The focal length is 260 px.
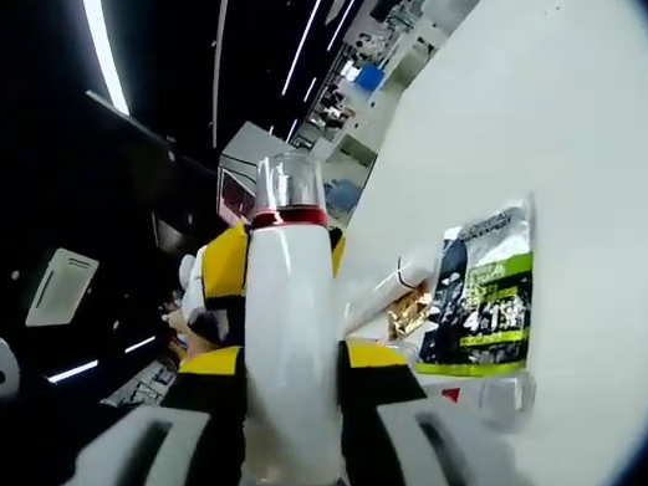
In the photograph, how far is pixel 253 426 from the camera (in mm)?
80

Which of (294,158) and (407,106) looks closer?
(294,158)

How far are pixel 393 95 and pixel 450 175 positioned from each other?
2.512 metres

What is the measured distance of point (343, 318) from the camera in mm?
418

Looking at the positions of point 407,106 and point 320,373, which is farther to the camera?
point 407,106

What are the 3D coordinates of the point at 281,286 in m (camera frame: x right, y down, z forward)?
(-0.016, 0.017, 0.099)

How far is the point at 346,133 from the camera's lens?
10.068ft

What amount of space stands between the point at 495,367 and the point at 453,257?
0.428 ft

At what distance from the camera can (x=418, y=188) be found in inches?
16.56

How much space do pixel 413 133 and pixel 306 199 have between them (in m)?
0.582

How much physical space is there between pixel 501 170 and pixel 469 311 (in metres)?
0.158

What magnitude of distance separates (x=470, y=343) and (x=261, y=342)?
0.545ft

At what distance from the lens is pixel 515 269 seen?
0.164m

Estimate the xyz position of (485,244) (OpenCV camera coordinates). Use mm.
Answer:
(151, 3, 211)

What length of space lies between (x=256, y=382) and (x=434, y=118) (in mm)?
585

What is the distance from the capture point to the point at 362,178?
3.805 m

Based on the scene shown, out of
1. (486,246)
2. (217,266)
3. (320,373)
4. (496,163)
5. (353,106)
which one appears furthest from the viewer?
(353,106)

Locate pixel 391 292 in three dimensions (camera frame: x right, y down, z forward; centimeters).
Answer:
(8.0, 5.9, 30.1)

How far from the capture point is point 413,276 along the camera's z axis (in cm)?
27.4

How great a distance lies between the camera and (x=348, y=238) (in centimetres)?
65.0

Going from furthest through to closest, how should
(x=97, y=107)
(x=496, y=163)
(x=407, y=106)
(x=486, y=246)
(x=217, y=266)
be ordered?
(x=407, y=106)
(x=97, y=107)
(x=496, y=163)
(x=486, y=246)
(x=217, y=266)

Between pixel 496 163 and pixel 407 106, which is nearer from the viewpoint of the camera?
pixel 496 163

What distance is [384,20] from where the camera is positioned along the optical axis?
342.7 cm
